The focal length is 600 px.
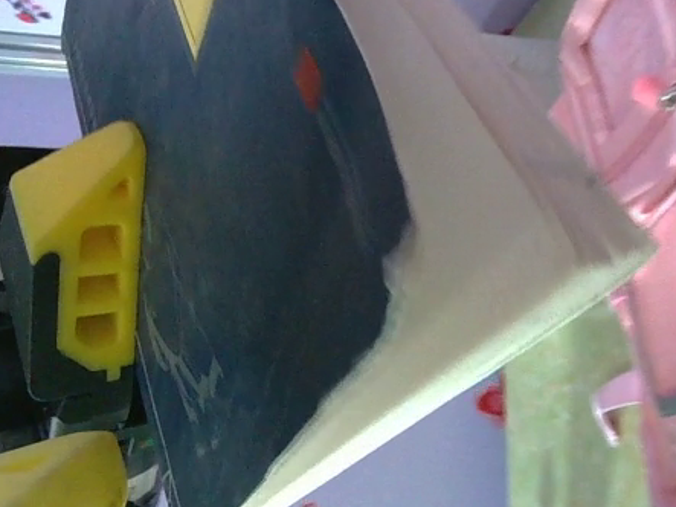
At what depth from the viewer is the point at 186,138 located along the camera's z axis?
0.420ft

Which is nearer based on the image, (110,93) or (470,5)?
(110,93)

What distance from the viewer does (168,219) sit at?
0.461 ft

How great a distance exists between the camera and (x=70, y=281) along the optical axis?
15.2cm

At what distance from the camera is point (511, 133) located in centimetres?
6.4

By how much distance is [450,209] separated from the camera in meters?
0.07

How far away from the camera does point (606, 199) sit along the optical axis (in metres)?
0.07

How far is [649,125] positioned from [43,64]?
66.8 centimetres

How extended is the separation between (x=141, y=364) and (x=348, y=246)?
0.10 metres

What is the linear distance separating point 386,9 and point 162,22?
7.8 cm

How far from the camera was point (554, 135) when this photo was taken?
67mm

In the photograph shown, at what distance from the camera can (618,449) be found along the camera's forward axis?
0.43 meters

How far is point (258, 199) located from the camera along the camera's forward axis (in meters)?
0.10

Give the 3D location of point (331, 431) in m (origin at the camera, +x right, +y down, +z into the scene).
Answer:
(-0.001, 0.027, 0.092)

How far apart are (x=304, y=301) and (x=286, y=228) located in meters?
0.01

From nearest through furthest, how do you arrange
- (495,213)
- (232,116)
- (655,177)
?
(495,213) < (232,116) < (655,177)

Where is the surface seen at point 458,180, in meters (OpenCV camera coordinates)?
(0.013, -0.008, 0.064)

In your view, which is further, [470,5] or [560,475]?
[470,5]

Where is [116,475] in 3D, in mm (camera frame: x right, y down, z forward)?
(-35, 35, 100)

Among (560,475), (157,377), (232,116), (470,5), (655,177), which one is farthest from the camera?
(470,5)

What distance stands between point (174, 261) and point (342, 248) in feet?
0.22

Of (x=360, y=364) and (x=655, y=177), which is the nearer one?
(x=360, y=364)

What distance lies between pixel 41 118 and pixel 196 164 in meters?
0.68
